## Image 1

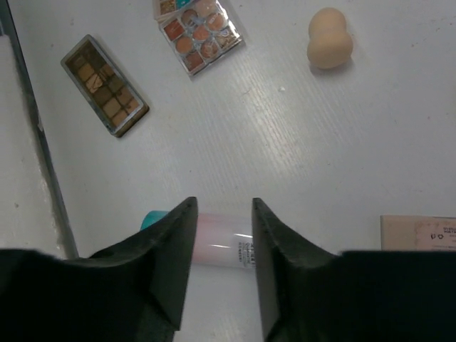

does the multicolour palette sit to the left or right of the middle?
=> left
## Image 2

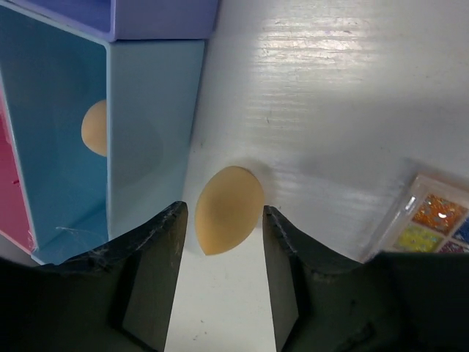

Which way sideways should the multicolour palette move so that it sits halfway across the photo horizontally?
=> left
